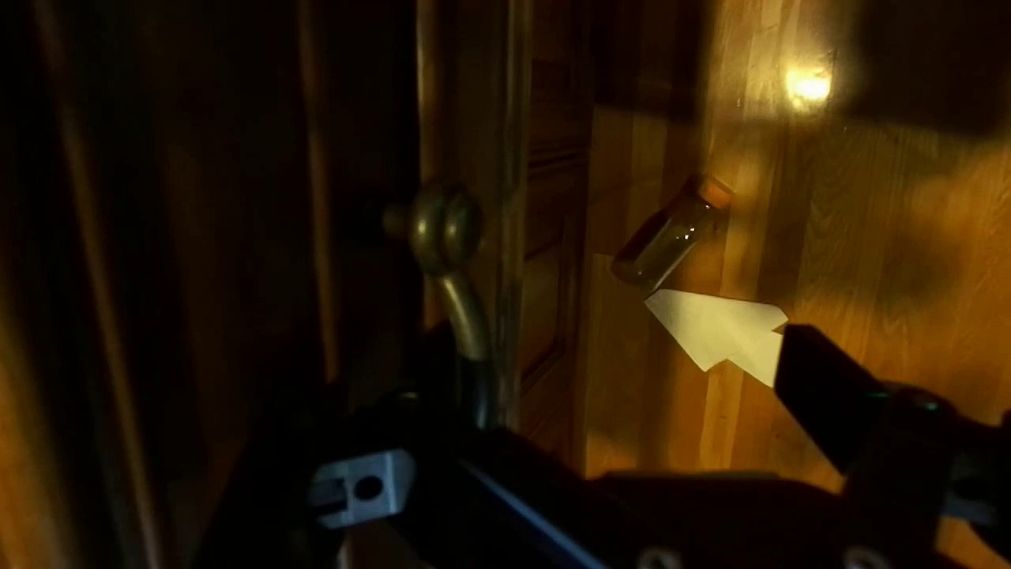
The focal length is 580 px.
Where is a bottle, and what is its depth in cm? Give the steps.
Pixel: (679, 226)
Edge pixels: (625, 281), (721, 183)
Size in the image = √((721 - 625)² + (281 - 183)²) = 137 px
Actual size ≈ 21.0 cm
Distance from the camera = focal length · actual size / size in the image = 580 · 21.0 / 137 = 88.9 cm
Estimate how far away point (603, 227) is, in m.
0.956
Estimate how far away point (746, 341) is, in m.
0.899
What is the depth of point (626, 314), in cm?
97.7
